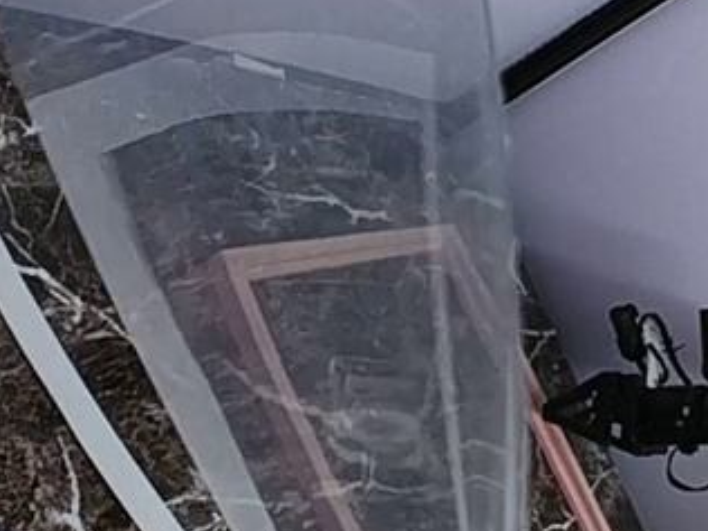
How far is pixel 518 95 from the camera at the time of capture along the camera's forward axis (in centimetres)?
98.4

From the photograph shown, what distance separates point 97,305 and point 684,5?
2.476 feet

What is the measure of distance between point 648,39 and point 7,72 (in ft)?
2.388

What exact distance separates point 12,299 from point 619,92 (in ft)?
2.452

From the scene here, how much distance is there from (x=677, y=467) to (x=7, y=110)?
807 millimetres

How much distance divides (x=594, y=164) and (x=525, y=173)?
0.097 m

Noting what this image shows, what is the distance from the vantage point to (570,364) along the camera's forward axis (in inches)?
37.10

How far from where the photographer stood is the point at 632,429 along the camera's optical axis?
0.642 meters

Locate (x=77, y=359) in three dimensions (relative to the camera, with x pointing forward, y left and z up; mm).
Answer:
(431, 163, -54)

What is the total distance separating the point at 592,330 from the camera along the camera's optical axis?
0.927 m

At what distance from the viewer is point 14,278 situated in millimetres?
422

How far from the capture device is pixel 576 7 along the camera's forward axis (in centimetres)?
85.9

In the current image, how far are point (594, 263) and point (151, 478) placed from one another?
2.154ft

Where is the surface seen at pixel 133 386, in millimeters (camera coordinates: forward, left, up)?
(450, 134, -72)

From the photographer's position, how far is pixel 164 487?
43.2 centimetres

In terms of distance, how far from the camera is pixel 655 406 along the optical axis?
0.641 m

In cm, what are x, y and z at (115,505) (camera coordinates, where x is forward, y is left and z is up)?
(40.3, 13.6, -13.2)

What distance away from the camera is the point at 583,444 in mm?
802
